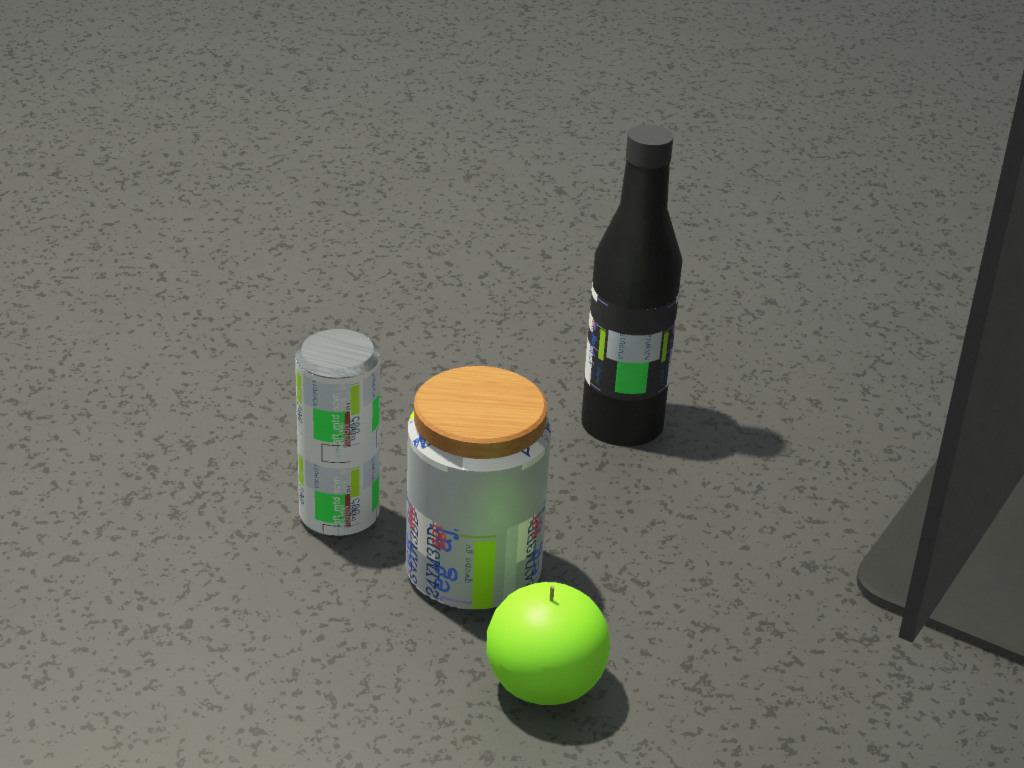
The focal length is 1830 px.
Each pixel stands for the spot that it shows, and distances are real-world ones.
distance pixel (516, 315) to pixel (912, 691) = 47.4 cm
pixel (1007, 302) range from camera = 87.2 cm
viewer distance to the can at (338, 431) = 114.9 cm
the jar at (476, 486) depth value = 108.7 cm
